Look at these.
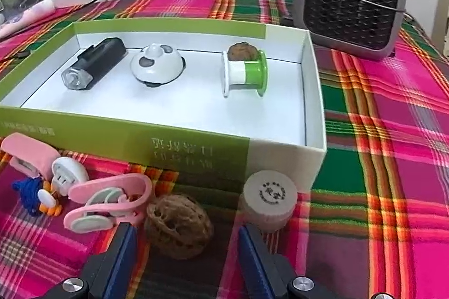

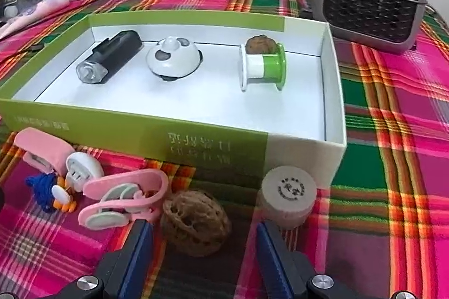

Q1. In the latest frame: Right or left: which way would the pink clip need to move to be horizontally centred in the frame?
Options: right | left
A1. right

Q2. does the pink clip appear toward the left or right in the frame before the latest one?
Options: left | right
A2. left

